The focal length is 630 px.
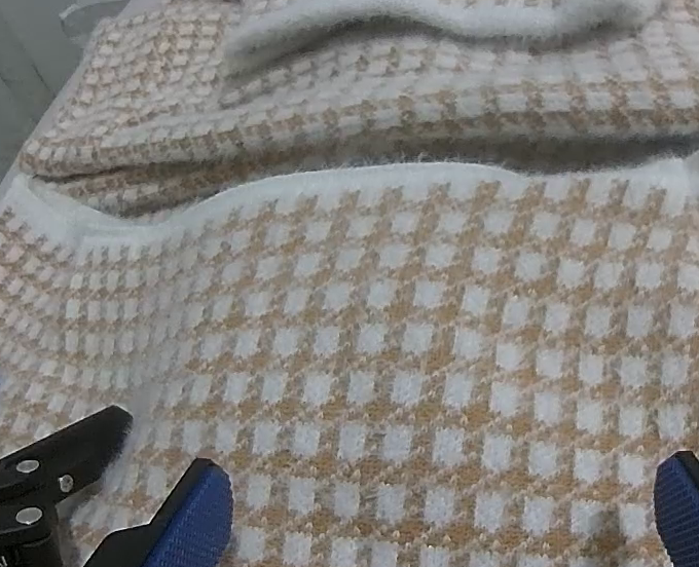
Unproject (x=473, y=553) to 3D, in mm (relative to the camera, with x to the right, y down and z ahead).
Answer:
(28, 64, 140)

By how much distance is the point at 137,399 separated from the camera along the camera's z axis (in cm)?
20.0

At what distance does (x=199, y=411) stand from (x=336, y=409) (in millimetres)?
43

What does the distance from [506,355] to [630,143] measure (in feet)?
0.28

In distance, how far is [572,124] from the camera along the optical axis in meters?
0.19

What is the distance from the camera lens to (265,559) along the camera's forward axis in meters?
0.15

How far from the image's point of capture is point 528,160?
0.20 m

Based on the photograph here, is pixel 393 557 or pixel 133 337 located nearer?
pixel 393 557

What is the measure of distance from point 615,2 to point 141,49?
246 millimetres

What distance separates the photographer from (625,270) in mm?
165

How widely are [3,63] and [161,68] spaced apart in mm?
1431

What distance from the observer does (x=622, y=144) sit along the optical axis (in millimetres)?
190

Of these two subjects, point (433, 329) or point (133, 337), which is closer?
point (433, 329)

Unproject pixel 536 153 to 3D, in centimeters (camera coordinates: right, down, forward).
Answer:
(6.0, -4.2, 19.8)

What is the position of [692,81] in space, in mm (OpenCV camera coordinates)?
(107, -66, 175)

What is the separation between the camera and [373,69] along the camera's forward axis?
0.23 meters

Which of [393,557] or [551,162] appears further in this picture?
[551,162]

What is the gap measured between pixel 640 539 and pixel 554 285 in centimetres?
7.1

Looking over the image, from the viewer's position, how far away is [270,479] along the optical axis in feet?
0.53

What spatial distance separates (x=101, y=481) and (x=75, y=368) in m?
0.06

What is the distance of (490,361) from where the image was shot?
161mm
